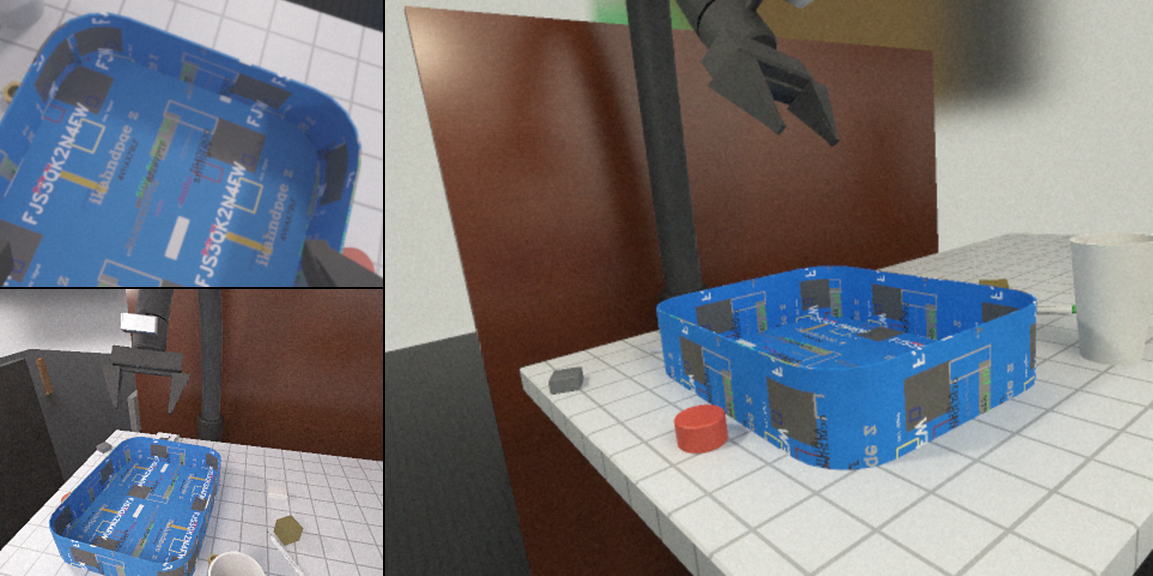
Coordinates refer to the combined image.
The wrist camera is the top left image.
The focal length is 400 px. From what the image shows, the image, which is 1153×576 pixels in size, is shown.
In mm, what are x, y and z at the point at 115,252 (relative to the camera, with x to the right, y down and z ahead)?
(-63, 90, 332)

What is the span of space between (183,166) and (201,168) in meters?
0.016

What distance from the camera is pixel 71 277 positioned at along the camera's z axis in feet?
1.056

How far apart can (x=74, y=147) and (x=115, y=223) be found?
76 mm

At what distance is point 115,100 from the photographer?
0.369 m

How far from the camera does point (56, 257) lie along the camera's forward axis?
324 millimetres

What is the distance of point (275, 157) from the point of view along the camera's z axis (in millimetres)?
374

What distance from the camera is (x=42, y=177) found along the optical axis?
34.0cm

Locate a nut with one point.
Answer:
[10, 90]

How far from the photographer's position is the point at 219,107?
38.0 centimetres

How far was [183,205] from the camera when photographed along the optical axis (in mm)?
350

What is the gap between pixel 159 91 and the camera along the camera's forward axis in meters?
0.377

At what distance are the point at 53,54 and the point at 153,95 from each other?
0.096m

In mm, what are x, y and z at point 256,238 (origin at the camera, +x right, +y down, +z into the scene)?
(57, 83, 351)

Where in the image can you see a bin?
[156,175]
